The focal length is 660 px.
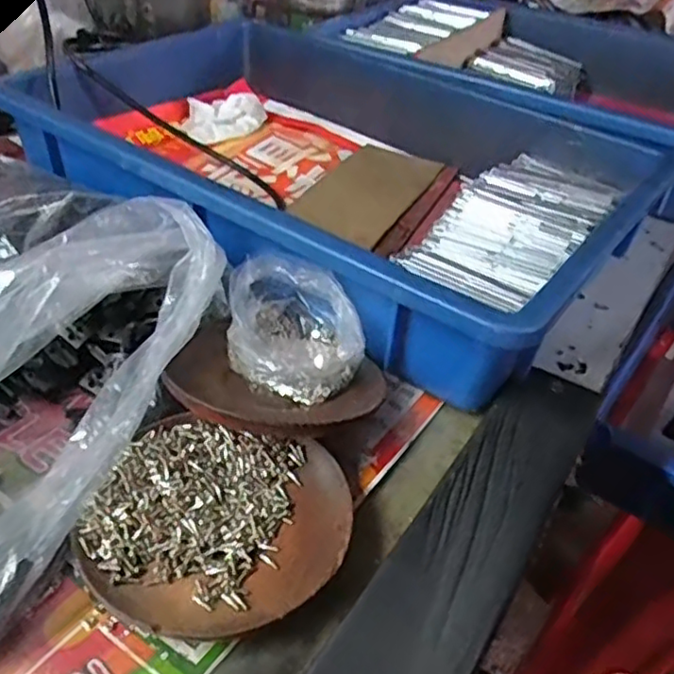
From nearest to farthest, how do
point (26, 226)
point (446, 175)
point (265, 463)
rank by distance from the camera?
point (265, 463) → point (26, 226) → point (446, 175)

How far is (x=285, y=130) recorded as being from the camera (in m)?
0.632

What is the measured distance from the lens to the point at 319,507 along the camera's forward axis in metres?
0.290

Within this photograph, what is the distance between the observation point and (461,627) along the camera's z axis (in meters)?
0.262

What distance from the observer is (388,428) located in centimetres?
35.0

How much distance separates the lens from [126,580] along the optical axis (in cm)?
25.6

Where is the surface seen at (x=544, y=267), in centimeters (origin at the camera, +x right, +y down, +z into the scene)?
(13.3, -4.5, 42.7)

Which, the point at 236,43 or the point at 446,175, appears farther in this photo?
the point at 236,43

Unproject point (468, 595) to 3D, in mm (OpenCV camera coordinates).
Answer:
(55, 108, 274)

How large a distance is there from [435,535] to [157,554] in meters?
0.121

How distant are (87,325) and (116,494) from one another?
12.2 cm

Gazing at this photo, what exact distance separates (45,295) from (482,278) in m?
0.256

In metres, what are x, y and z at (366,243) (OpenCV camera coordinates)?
(0.021, -0.067, 0.474)

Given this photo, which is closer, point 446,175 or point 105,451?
point 105,451

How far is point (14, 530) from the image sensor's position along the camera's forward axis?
0.245m

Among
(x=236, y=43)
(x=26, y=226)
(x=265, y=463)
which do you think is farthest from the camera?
(x=236, y=43)

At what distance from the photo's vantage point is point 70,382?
1.145 ft

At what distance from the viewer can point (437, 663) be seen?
0.811 feet

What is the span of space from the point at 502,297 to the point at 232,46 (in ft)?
1.359

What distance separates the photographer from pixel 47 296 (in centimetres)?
32.9

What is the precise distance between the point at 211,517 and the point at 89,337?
13.8 centimetres

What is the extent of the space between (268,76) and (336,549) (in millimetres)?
545

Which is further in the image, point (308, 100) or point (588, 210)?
point (308, 100)
